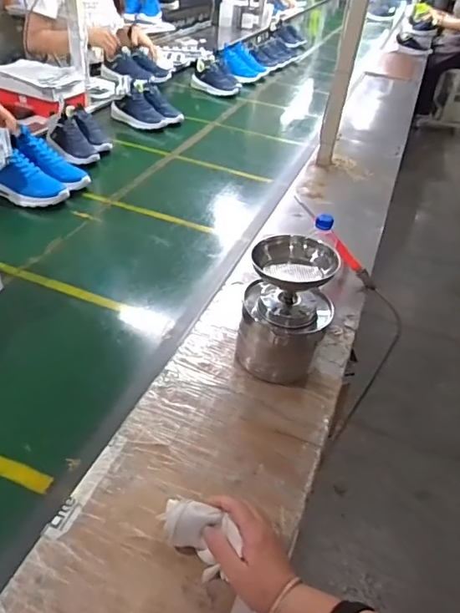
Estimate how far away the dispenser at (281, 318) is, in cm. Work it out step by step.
Edge pixels: (299, 235), (276, 384)
Actual size ≈ 23.1 cm
Size in the image = √((299 - 276)² + (384 - 235)²) = 151 px
Focal length ≈ 490 px
Depth = focal length × actual size / size in the image = 490 × 23.1 / 151 = 75.0 cm
